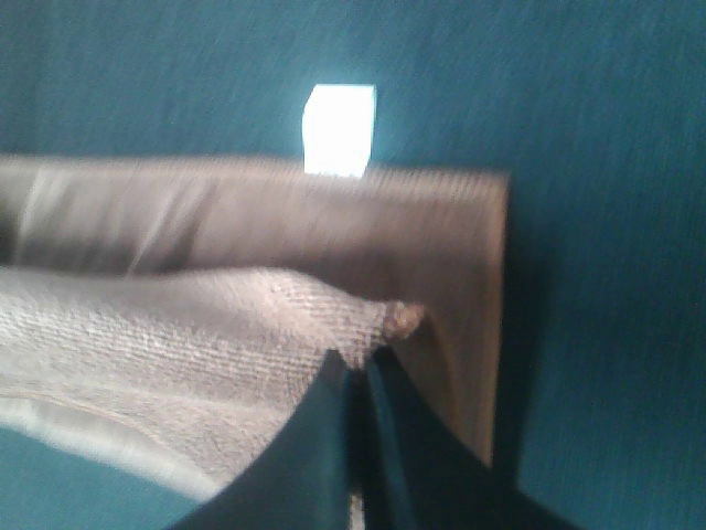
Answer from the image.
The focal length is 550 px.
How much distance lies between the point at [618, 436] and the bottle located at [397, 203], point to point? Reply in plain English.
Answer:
I can't find the bottle in this picture.
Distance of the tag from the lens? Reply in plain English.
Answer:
Roughly 21.7 cm from the viewpoint.
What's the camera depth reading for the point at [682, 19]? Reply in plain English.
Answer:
I'd say 16.6 cm.
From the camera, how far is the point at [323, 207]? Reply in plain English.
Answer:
Looks like 21.9 cm.
